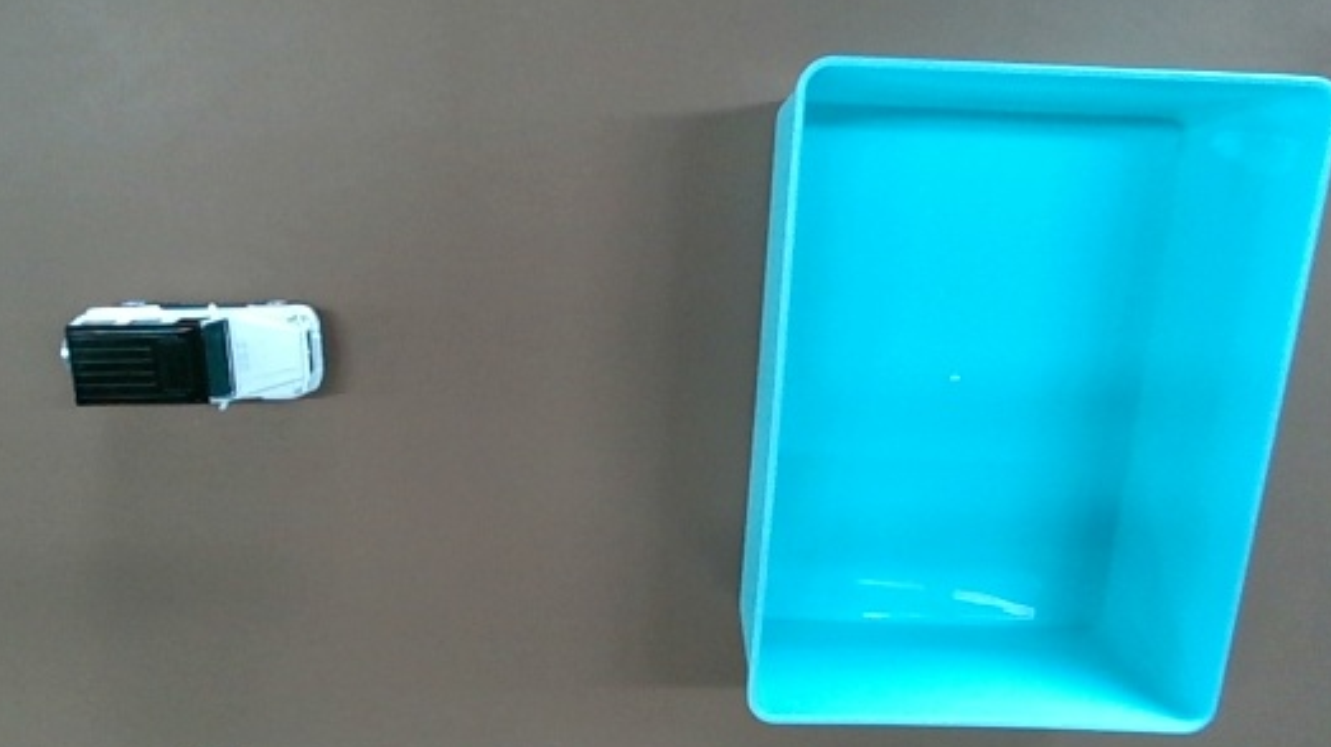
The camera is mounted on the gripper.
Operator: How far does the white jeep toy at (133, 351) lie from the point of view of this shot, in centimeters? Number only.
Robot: 49.0
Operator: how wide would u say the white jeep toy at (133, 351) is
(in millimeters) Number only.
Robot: 49
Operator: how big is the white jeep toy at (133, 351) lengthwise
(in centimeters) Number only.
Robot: 12.6
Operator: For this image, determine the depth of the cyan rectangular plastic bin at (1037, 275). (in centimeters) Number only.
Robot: 54.2
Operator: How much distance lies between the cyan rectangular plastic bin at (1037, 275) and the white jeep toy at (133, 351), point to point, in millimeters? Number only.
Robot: 481
